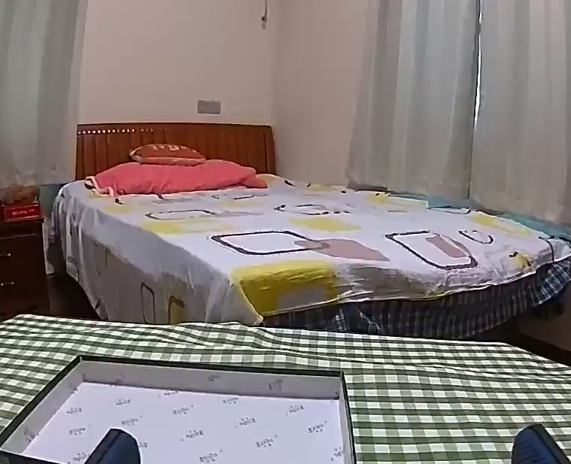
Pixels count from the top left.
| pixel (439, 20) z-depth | 1.97 meters |
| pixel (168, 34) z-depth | 2.77 meters |
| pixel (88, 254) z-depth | 1.70 meters |
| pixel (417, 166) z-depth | 2.13 meters |
